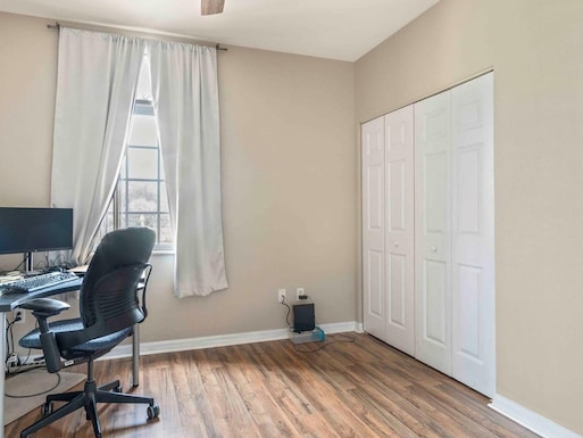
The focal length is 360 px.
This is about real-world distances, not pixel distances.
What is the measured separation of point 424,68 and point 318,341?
2565mm

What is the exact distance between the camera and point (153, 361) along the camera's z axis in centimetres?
293

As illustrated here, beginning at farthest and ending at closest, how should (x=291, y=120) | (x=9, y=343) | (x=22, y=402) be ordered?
(x=291, y=120) → (x=9, y=343) → (x=22, y=402)

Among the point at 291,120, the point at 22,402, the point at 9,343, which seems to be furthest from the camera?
the point at 291,120

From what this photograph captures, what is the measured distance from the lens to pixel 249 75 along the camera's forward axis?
3.40m

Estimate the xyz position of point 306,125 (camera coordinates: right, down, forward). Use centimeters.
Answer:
(14, -95, 363)

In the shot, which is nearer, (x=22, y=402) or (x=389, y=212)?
(x=22, y=402)

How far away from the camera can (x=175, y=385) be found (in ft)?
8.28

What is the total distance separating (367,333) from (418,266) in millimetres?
1056

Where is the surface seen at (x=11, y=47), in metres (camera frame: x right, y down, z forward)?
(-2.22, -1.36, 2.68)

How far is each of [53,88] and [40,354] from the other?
217 centimetres

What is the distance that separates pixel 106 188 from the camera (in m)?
2.87

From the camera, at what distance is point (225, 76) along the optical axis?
3315mm

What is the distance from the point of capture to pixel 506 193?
2257 millimetres

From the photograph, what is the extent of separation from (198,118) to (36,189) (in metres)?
1.44

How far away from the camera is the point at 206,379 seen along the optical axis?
263 centimetres

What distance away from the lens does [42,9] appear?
2646 mm

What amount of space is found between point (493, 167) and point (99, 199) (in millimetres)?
2919

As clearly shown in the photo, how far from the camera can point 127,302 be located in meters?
1.99

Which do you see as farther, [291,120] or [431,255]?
[291,120]

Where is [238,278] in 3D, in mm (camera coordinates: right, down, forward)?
(-514, 562, 3377)

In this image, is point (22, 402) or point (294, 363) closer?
point (22, 402)

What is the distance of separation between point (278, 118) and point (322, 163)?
63 centimetres
